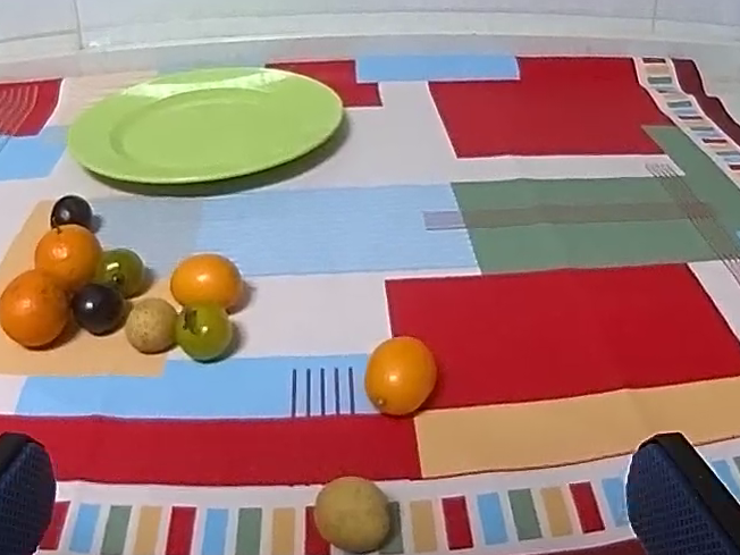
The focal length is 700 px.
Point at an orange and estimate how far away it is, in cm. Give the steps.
Pixel: (402, 372)
Endpoints: (400, 336), (400, 415)
Span in pixels = 415 - 336 = 79 px
True span ≈ 3.4 cm
Depth = focal length × true span / span in pixels = 700 × 3.4 / 79 = 30.1 cm
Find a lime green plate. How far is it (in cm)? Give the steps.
Pixel: (194, 127)
Endpoints: (68, 147), (341, 104)
Span in pixels = √((341 - 68)² + (147 - 104)²) = 276 px
True span ≈ 21.7 cm
Depth = focal length × true span / span in pixels = 700 × 21.7 / 276 = 55.0 cm
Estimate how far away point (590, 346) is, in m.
0.333
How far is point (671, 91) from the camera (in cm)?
62.4
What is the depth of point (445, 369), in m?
0.325
